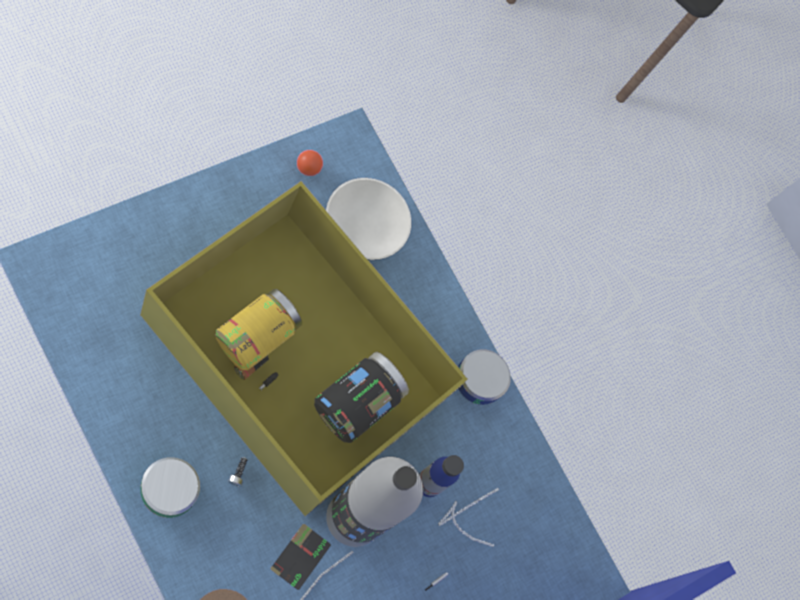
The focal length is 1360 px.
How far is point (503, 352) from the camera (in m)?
3.18
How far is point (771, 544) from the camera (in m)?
3.20
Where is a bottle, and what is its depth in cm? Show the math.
Location: (374, 502)
Edge pixels: (355, 478), (391, 526)
Size in pixels = sqrt((391 - 355)^2 + (526 - 478)^2) = 60 px
Actual size: about 8.2 cm
Depth = focal length * actual size / size in pixels = 1360 * 8.2 / 60 = 185.9 cm
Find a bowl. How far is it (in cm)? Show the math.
Location: (371, 216)
Edge pixels: (346, 182), (400, 247)
Size in pixels = sqrt((400 - 346)^2 + (247 - 182)^2) = 85 px
Actual size: about 13.9 cm
Depth = focal length * actual size / size in pixels = 1360 * 13.9 / 85 = 222.4 cm
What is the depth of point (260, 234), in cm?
218.5
